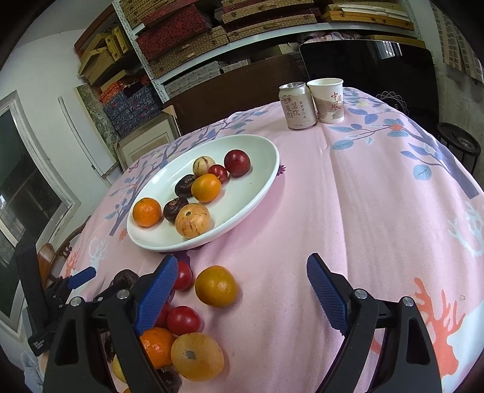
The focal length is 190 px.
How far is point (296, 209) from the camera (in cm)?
20.1
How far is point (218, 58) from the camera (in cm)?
92.0
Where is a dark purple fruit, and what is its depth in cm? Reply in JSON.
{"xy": [174, 206], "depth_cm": 24.3}
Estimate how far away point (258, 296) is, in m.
0.148
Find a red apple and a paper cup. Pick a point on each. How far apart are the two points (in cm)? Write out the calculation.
Red apple: at (236, 161), depth ≈ 25.9 cm
Paper cup: at (326, 90), depth ≈ 26.0 cm
Offset across the image ≈ 21.2 cm
Depth offset = 26.0 - 25.9 = 0.1 cm
Total distance = √(offset across the image² + depth offset²) = √(21.2² + 0.1²) = 21.2 cm
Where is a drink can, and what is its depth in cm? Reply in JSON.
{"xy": [295, 96], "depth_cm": 28.9}
